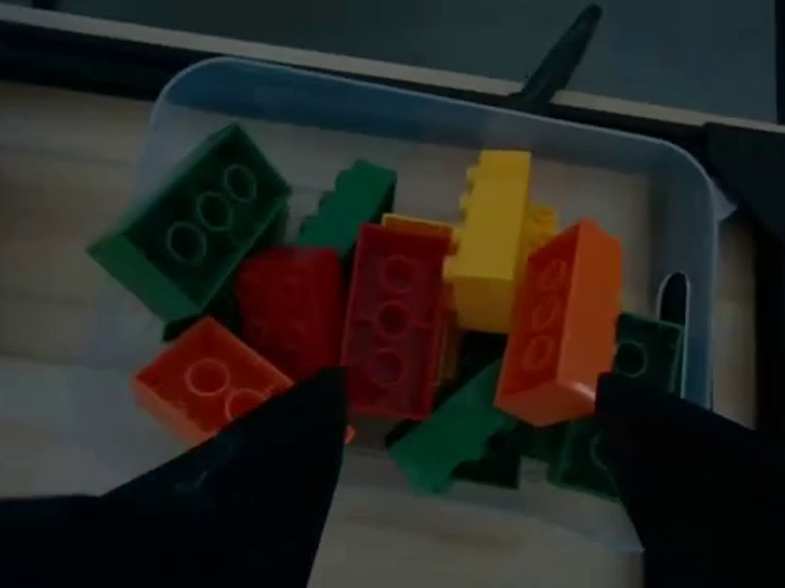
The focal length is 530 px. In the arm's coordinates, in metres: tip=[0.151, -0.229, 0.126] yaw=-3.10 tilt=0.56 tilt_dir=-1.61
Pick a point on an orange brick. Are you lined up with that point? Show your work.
Orange brick: at (566, 296)
Spot straight below the gripper: (449, 395)
Offset right in the image ≈ 0.034 m
Offset up in the image ≈ 0.030 m
Image right, in the arm's axes = (cos(yaw), sin(yaw)) = (cos(-3.10), sin(-3.10)) = (-0.999, -0.042)
Image up, in the arm's axes = (-sin(yaw), cos(yaw)) = (0.042, -0.999)
Move = offset right · image right + offset up · image up = 0.034 · (-0.999, -0.042) + 0.030 · (0.042, -0.999) = (-0.033, -0.031) m
Target = tip + move = (0.151, -0.229) + (-0.033, -0.031) = (0.118, -0.260) m
Length of the move = √((-0.033)² + (-0.031)²) = 0.045 m
Lined up (within 0.02 m)? 0.045 ≥ 0.02, so no
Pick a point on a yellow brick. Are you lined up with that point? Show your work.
Yellow brick: at (494, 204)
Spot straight below the gripper: (449, 395)
Offset right in the image ≈ 0.016 m
Offset up in the image ≈ 0.066 m
Image right, in the arm's axes = (cos(yaw), sin(yaw)) = (cos(-3.10), sin(-3.10)) = (-0.999, -0.042)
Image up, in the arm's axes = (-sin(yaw), cos(yaw)) = (0.042, -0.999)
Move = offset right · image right + offset up · image up = 0.016 · (-0.999, -0.042) + 0.066 · (0.042, -0.999) = (-0.013, -0.067) m
Target = tip + move = (0.151, -0.229) + (-0.013, -0.067) = (0.138, -0.296) m
Length of the move = √((-0.013)² + (-0.067)²) = 0.068 m
Lined up (within 0.02 m)? 0.068 ≥ 0.02, so no
